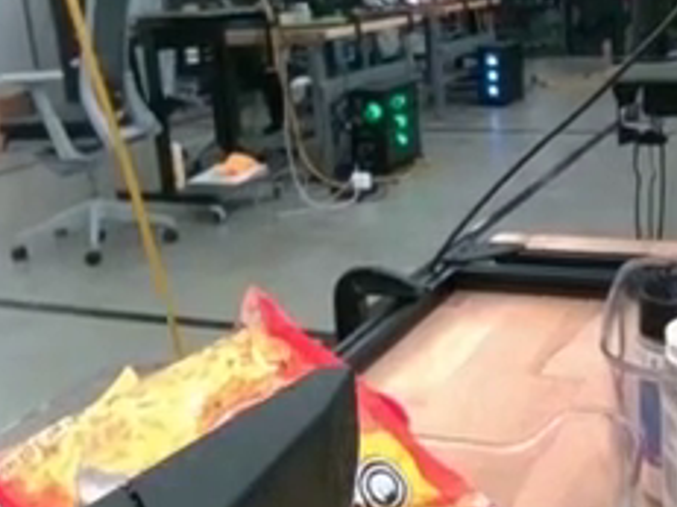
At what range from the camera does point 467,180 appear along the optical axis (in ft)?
14.343

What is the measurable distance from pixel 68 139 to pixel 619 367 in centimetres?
346.0

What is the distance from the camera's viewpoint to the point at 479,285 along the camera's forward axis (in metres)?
0.820

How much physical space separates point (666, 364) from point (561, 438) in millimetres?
173

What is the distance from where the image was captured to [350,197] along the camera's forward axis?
168.89 inches

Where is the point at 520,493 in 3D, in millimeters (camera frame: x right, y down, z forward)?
(98, 129, 504)

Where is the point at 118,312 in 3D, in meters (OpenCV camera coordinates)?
(-0.694, 0.189, 3.264)

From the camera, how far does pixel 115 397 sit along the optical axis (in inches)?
13.63

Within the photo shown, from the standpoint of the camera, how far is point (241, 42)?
4.233 meters

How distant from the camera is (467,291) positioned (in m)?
0.822

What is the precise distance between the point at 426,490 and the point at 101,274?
11.471ft

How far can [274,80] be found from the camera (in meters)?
4.513

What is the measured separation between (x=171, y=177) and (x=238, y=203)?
351 millimetres

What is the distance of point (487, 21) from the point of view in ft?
18.173

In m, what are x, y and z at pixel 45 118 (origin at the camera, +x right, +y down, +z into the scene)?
(-1.042, -0.494, 3.673)

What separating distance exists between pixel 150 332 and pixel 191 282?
37.6 cm

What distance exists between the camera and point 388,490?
0.320 m

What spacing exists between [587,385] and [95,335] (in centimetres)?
265.9
